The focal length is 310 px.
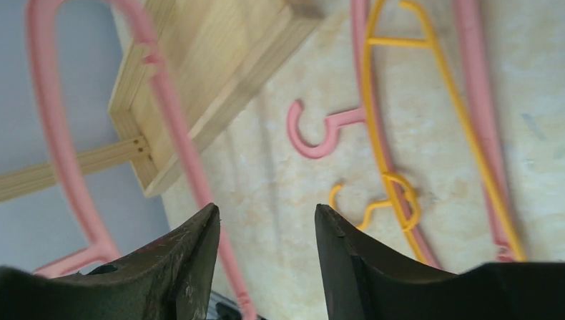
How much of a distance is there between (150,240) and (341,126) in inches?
25.55

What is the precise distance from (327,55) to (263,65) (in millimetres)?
74

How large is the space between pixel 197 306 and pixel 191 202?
0.584 m

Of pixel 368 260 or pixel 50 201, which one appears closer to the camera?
pixel 368 260

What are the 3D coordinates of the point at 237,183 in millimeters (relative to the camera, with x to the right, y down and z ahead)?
(-78, 40, 525)

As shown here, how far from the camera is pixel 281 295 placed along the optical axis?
20.41 inches

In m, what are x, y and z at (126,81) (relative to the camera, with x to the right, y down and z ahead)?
(-0.327, -0.163, 0.641)

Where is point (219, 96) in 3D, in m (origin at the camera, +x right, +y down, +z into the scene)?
(-0.084, -0.083, 0.407)

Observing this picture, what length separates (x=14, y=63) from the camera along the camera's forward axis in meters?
0.608

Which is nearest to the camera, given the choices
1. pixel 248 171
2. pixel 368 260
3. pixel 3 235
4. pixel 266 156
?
pixel 368 260

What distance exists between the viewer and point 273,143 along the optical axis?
437 mm

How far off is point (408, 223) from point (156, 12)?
1.614ft

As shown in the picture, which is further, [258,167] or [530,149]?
[258,167]

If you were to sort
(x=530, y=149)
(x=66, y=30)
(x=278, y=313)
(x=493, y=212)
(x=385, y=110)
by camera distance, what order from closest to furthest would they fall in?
(x=530, y=149)
(x=493, y=212)
(x=385, y=110)
(x=278, y=313)
(x=66, y=30)

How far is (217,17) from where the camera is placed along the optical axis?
0.444 meters

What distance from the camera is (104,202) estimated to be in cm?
71.5

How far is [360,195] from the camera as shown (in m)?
0.359

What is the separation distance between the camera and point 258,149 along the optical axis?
1.519 feet

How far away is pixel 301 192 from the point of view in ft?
1.390

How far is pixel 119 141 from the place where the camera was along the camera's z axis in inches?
28.85

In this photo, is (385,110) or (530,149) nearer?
(530,149)

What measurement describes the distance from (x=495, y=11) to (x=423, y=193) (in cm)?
16.4

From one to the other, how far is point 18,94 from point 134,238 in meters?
0.395
